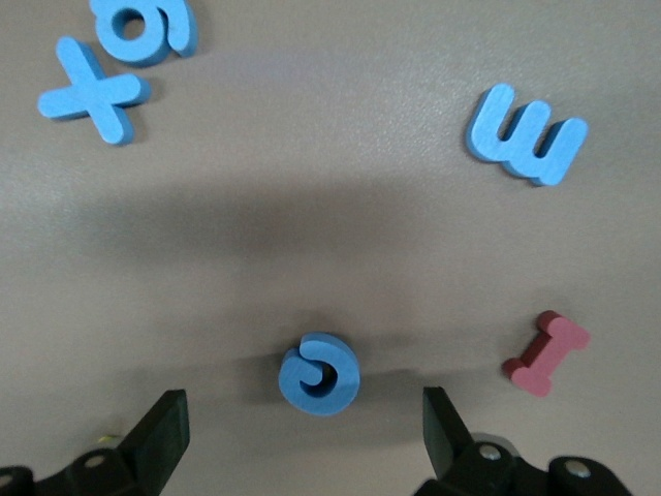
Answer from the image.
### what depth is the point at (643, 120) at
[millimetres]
142mm

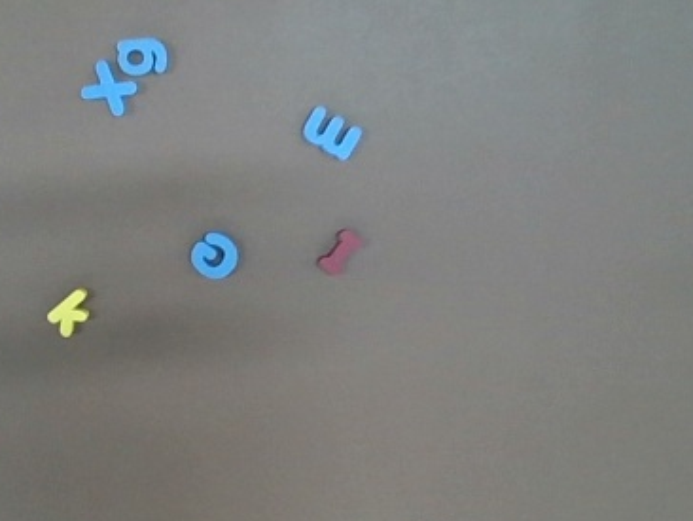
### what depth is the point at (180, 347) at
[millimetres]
538mm

